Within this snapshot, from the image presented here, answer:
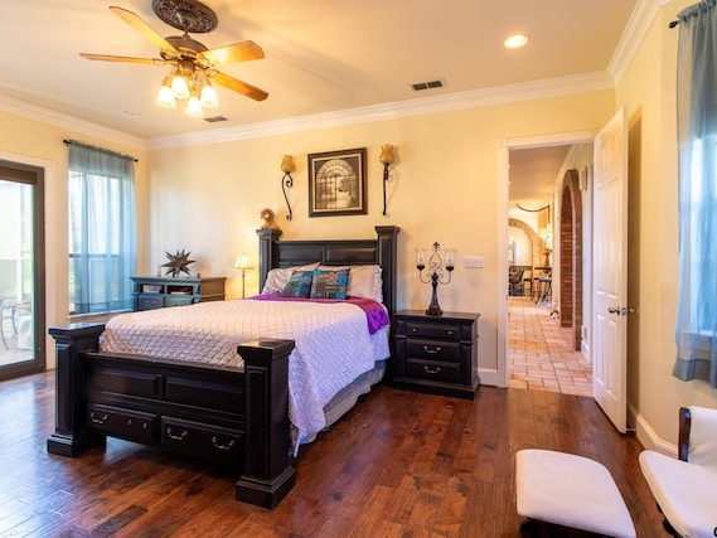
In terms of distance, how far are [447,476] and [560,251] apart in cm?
586

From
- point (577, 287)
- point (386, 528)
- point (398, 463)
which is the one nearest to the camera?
point (386, 528)

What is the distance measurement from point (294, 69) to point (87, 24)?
146 centimetres

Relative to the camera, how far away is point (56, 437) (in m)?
2.50

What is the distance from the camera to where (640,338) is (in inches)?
105

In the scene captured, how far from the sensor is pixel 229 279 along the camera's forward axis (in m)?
5.03

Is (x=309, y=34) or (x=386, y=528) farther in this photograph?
(x=309, y=34)

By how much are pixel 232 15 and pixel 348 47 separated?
856 millimetres

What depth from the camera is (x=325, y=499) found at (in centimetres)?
199

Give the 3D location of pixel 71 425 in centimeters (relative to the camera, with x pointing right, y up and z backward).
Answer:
(-180, -98, -248)

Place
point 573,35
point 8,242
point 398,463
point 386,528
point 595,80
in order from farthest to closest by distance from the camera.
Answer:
point 8,242 > point 595,80 > point 573,35 > point 398,463 > point 386,528

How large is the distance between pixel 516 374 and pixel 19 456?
13.7ft

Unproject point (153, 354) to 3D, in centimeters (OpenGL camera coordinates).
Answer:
(-125, -52, -240)

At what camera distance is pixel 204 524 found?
5.93ft

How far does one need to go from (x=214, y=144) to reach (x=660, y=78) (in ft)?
15.4

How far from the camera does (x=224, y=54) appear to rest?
2423 millimetres

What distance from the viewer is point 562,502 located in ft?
4.54

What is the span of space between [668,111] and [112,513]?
3.71 meters

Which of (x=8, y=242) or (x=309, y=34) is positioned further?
(x=8, y=242)

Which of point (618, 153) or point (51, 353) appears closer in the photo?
point (618, 153)

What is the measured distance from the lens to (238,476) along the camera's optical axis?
2.23 m

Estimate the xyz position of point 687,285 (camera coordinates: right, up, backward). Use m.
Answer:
(1.73, -0.09, -1.95)

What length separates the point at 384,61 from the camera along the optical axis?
3185 mm
